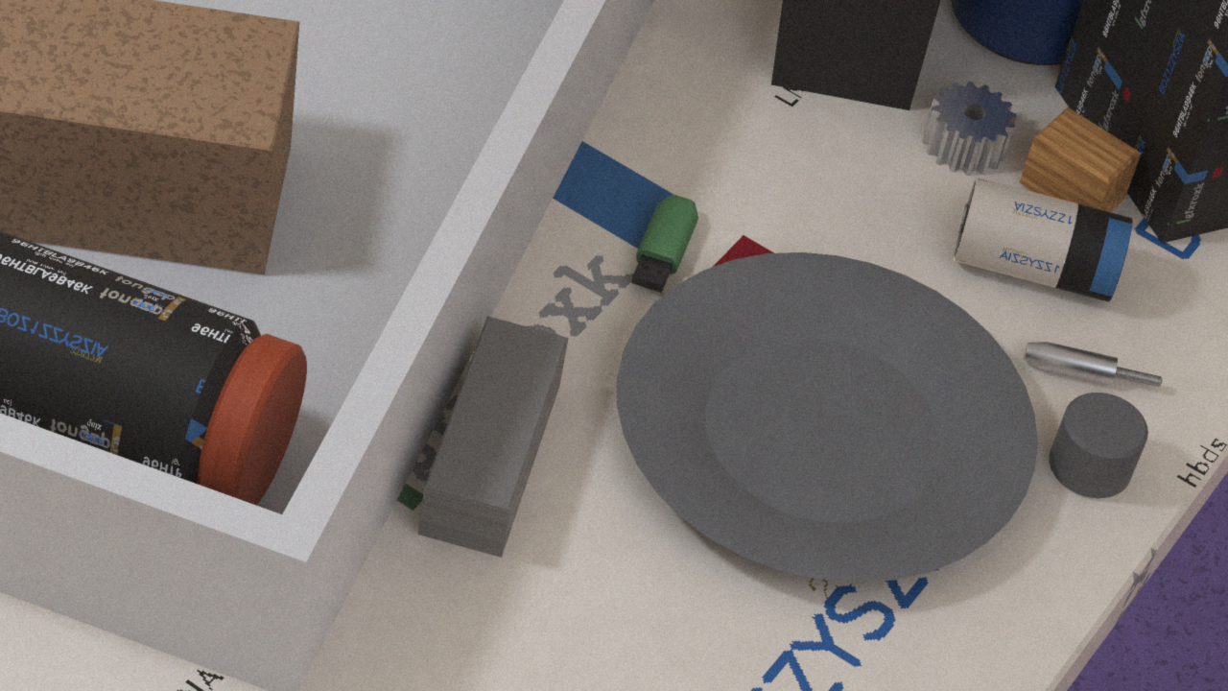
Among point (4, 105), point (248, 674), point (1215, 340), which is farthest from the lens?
point (1215, 340)

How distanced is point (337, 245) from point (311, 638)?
19.0cm

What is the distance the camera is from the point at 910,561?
3.456ft

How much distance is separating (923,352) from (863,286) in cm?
3.5

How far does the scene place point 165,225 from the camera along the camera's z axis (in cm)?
109.9

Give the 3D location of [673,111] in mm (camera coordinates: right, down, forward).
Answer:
(24, -92, 1204)

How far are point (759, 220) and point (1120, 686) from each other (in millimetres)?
915

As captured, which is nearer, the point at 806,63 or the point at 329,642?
the point at 329,642

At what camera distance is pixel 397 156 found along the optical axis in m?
1.164

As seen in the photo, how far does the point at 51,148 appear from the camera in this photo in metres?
1.074

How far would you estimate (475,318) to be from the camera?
1.089 meters

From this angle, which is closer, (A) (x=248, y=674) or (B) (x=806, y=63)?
(A) (x=248, y=674)

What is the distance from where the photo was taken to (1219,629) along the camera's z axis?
6.700ft

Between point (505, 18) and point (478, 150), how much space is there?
75mm

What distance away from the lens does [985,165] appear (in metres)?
1.199

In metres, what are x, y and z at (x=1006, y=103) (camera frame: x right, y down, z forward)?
(0.155, -0.095, 1.204)

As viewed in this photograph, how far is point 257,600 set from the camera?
0.967 m
